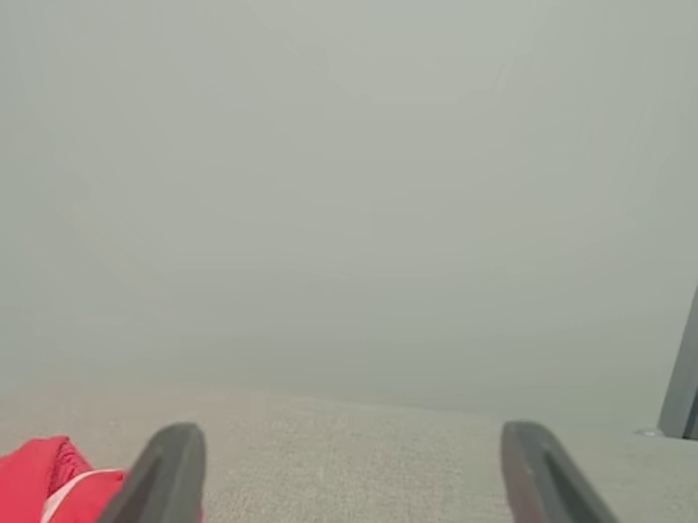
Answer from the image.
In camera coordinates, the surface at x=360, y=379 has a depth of 78.8cm.
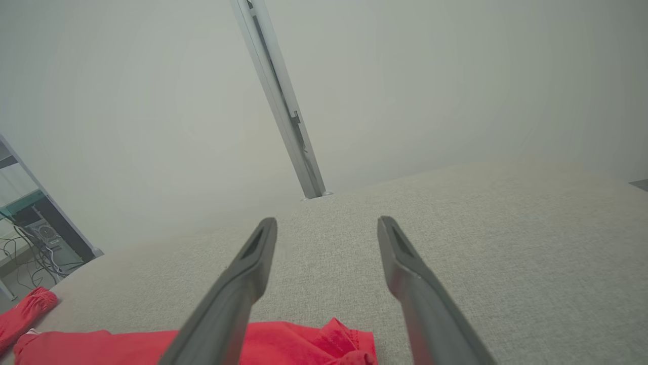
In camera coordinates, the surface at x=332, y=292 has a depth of 25.6cm.
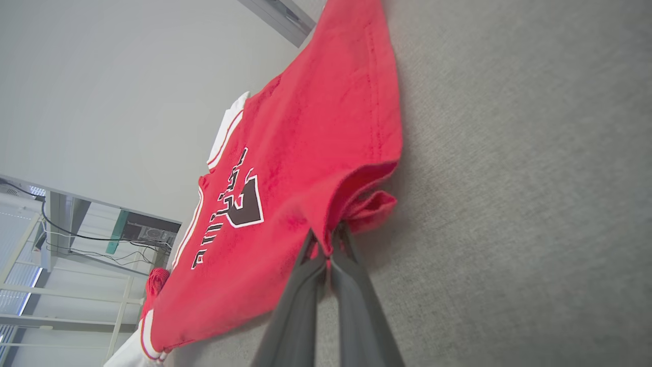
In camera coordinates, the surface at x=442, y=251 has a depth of 10.5cm.
